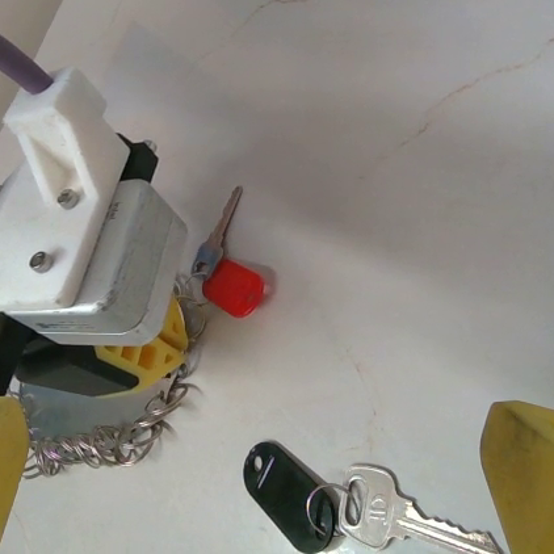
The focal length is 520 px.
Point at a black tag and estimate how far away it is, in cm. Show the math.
Location: (289, 498)
Edges: (268, 516), (316, 474)
Size in the image = √((316 − 268)² + (516 − 474)²) = 64 px
True size ≈ 2.5 cm
Distance = focal length × true size ÷ size in the image = 520 × 2.5 ÷ 64 = 20.3 cm
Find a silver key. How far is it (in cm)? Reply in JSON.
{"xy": [403, 521], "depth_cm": 16.3}
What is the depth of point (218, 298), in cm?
24.6
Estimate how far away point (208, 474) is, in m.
0.225
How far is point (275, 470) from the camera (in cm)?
20.0
